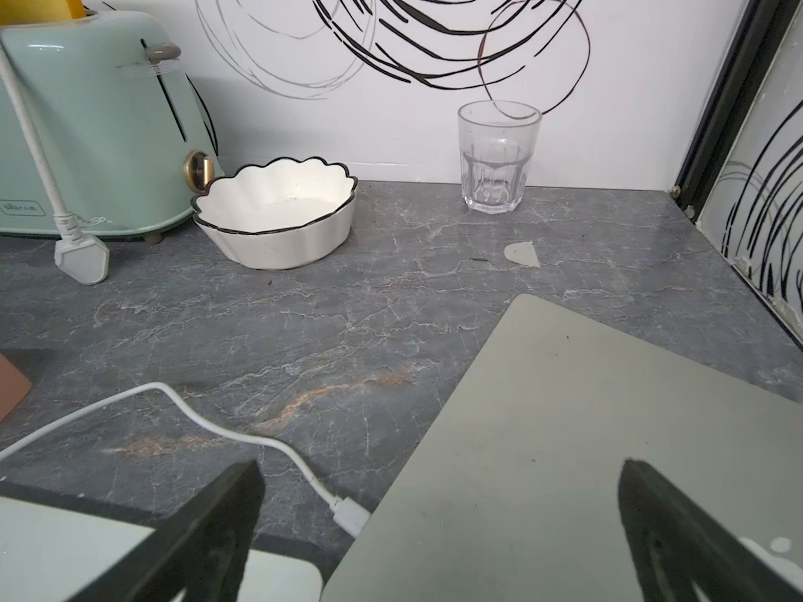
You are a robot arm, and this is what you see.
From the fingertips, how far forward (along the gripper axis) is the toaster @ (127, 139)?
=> around 0.248 m
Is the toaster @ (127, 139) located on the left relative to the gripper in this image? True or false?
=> true
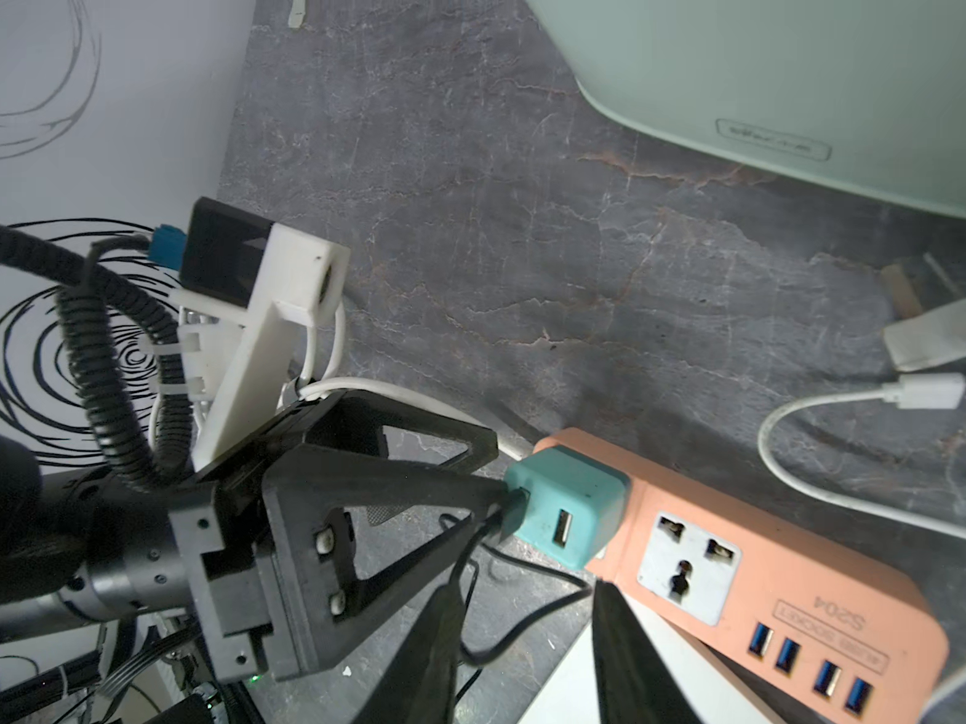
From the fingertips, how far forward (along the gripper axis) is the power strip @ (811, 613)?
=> around 0.035 m
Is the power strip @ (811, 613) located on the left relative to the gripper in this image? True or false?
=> false
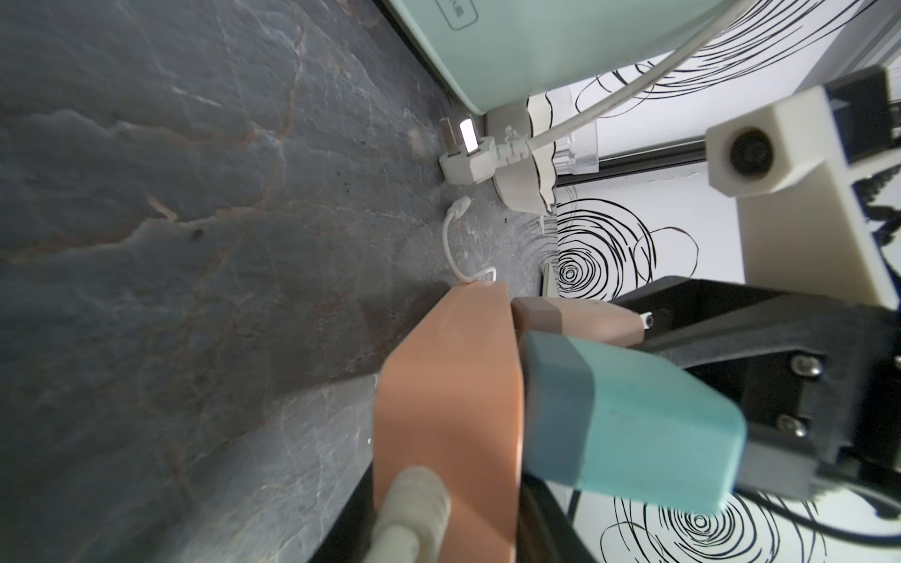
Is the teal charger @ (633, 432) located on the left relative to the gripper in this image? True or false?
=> false
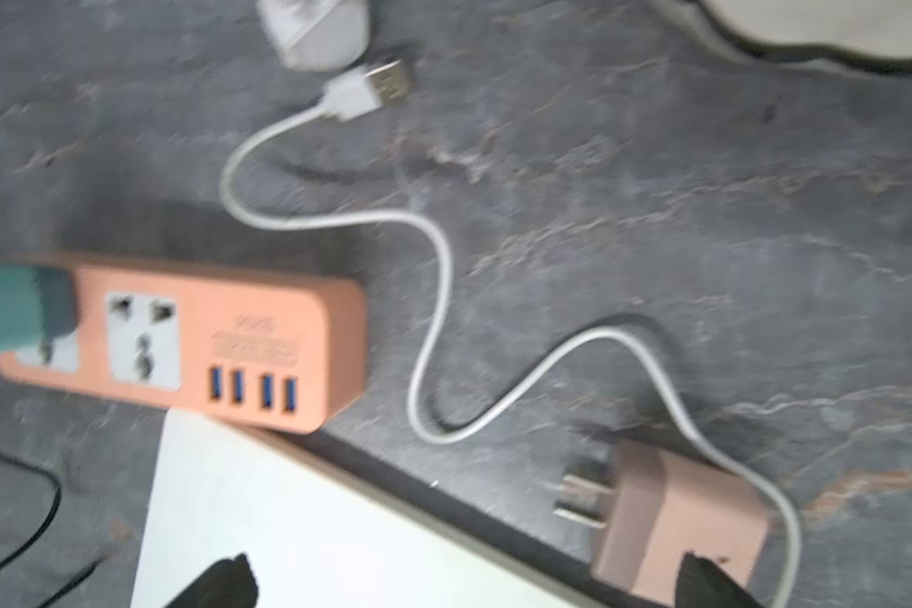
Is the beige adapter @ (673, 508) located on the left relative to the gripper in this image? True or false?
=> false
